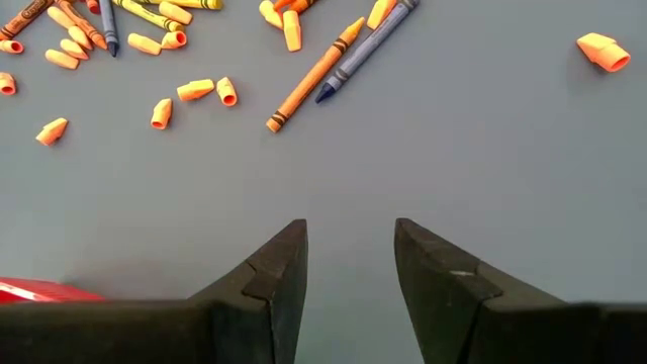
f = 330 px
Q: Given the blue crayon at column 334, row 84 and the orange crayon at column 347, row 38, which one is farther from the end-effector's fingertips?
A: the orange crayon
Q: Which sideways direction should the gripper take to stay clear of the orange stub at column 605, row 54?
A: left
